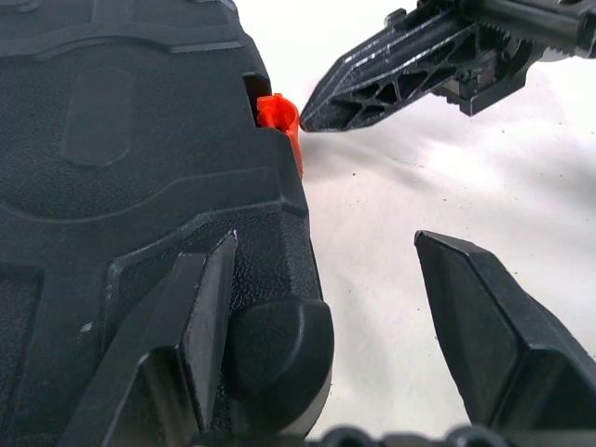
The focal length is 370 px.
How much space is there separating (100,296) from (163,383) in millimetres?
42

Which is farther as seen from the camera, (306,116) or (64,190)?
(306,116)

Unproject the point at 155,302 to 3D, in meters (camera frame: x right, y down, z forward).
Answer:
(-0.027, 0.014, 0.069)

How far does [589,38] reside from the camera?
11.6cm

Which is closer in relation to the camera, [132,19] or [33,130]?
[33,130]

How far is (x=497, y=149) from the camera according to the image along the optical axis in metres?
0.220

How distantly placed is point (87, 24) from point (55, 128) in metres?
0.070

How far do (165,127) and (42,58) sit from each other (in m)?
0.070

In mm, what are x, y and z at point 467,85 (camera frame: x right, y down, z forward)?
(79, -65, 168)

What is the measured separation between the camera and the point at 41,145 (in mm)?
123

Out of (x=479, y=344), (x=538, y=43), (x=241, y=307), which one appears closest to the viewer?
(x=479, y=344)

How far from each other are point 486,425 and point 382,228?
0.116 metres

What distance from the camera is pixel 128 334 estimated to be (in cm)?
6.3

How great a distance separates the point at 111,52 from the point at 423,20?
129 millimetres

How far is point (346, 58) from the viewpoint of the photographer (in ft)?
0.480

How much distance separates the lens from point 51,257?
0.102 meters

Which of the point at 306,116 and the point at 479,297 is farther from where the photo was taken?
the point at 306,116

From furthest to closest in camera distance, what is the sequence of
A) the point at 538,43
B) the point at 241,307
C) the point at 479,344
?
1. the point at 538,43
2. the point at 241,307
3. the point at 479,344

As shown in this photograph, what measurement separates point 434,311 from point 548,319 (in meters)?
0.033

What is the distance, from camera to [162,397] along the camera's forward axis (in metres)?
0.061

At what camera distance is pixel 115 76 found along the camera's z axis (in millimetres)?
146

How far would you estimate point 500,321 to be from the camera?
6.4 centimetres

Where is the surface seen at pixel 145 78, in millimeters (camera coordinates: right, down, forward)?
(-60, -59, 146)
